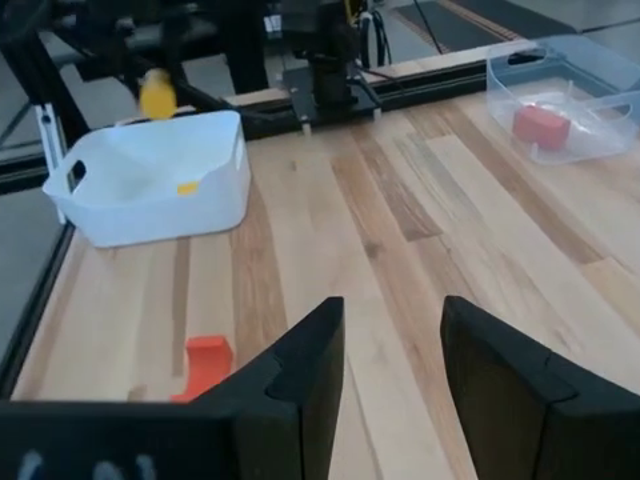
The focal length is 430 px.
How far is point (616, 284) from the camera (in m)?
0.369
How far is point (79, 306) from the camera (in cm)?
41.9
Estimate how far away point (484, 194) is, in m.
0.483
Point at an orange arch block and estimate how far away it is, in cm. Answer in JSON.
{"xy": [210, 352], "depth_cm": 33.1}
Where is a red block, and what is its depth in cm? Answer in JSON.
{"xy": [542, 127], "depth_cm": 49.1}
